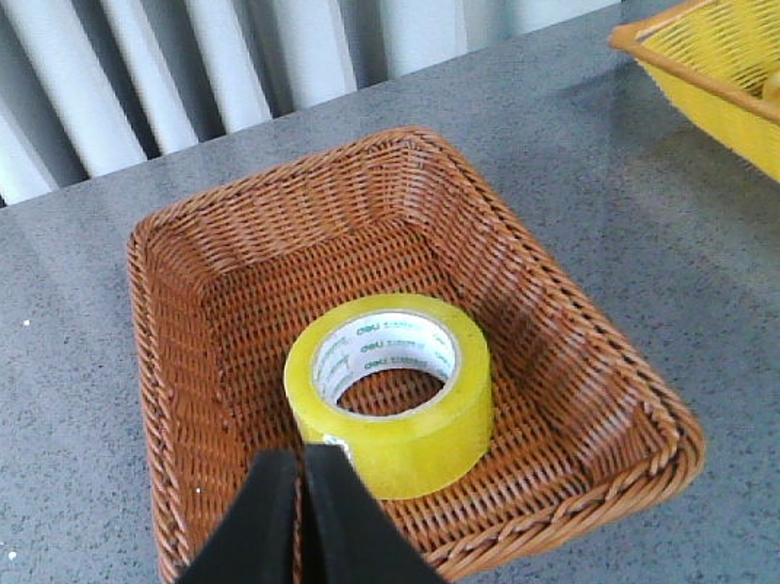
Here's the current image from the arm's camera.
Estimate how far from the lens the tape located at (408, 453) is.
Around 34.2 cm.
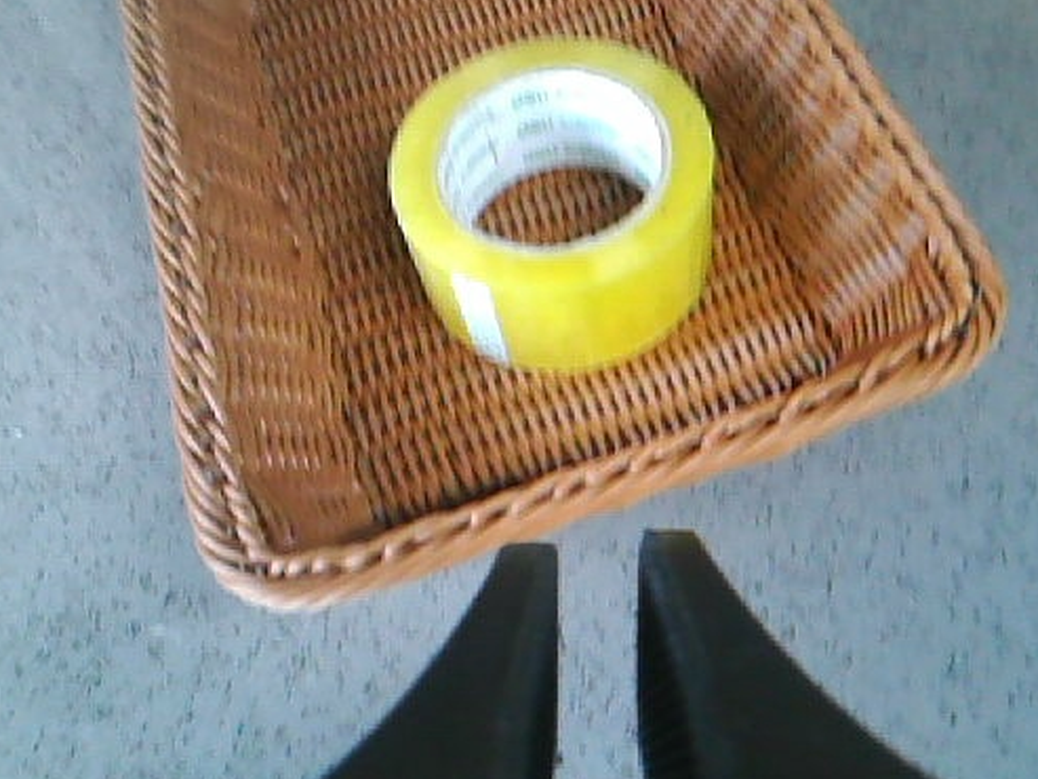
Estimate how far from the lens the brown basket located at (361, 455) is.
Around 35.0 cm.
